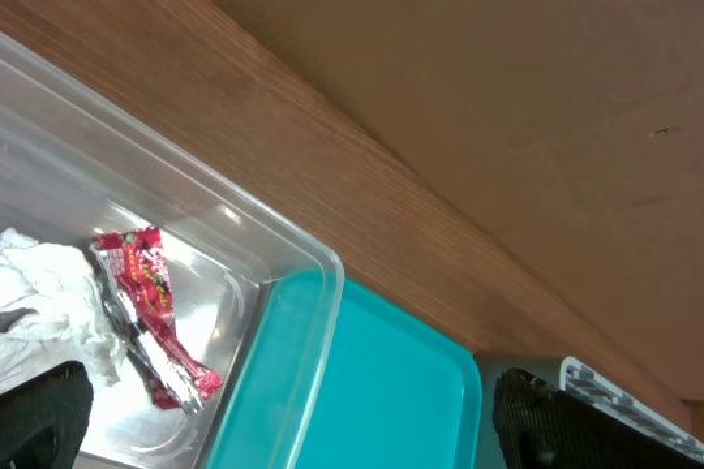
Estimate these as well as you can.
The side offset from the fingertips to the wrapper at (154, 313) works out to 9.4 centimeters left.
In the photo, the tub at (399, 378) is found to the right of the gripper.
To be level with the wrapper at (154, 313), the gripper must still advance 16.3 centimeters.
To be level with the tub at (399, 378), the gripper must still advance 26.1 centimeters.
